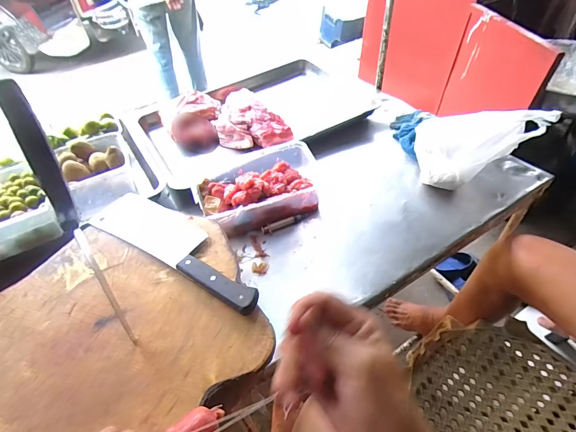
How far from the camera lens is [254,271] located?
628 millimetres

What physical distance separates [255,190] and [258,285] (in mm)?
180

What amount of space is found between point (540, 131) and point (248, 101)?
70.3 centimetres

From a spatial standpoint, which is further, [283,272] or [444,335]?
[444,335]

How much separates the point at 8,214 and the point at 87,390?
1.369ft

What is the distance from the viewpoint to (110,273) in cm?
52.4

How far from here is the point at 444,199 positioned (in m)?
0.74

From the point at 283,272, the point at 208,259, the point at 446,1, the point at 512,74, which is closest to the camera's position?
the point at 208,259

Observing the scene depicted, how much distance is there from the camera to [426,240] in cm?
64.5

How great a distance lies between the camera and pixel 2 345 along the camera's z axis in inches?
17.82

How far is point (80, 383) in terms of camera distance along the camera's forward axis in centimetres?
41.4

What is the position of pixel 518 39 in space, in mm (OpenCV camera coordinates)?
(743, -566, 1109)

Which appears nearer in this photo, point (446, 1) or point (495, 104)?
point (495, 104)

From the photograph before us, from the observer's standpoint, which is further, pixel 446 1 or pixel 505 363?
pixel 446 1

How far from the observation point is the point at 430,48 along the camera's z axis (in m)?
1.62

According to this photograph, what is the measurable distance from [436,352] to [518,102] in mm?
875

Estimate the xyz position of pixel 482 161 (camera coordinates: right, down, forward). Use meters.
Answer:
(0.375, -0.105, 0.665)

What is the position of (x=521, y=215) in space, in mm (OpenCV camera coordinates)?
(547, -2, 809)

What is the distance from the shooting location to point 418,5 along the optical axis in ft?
5.27

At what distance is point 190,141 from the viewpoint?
2.802 ft

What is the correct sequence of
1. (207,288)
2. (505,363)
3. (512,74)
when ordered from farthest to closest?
(512,74) → (505,363) → (207,288)

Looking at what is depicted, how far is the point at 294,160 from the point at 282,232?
17.6 centimetres

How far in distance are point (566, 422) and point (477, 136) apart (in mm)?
562
